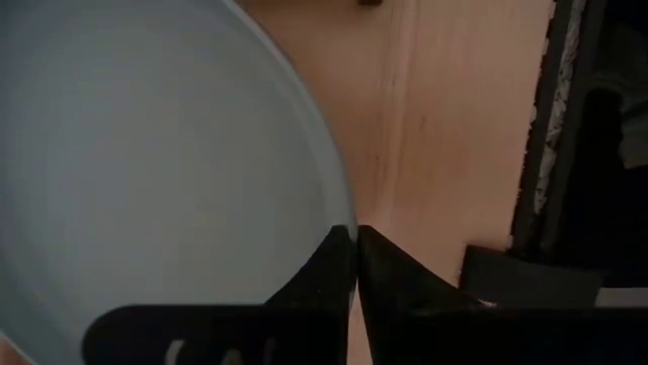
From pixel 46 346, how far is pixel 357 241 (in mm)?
164

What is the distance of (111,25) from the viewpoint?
0.376 feet

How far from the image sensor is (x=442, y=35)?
0.156m

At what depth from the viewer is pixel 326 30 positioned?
16.4 cm

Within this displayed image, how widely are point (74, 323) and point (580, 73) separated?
10.46 inches

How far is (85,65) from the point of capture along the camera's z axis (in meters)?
0.122

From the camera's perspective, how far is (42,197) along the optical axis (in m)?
0.142

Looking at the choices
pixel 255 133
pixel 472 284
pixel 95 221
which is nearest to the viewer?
pixel 255 133

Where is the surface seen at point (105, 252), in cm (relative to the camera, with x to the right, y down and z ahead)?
(-9.9, 3.1, 14.6)

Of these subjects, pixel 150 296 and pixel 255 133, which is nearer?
pixel 255 133

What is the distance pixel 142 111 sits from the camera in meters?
0.125

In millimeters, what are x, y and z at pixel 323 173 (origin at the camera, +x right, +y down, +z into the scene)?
(-1, -4, 117)

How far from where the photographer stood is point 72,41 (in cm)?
11.9

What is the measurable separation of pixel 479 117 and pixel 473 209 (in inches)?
1.84

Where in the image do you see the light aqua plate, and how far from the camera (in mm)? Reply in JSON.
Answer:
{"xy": [152, 161], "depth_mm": 131}

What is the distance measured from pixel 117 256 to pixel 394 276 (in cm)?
13.3

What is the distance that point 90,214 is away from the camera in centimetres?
14.2

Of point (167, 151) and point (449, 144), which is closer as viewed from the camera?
point (167, 151)
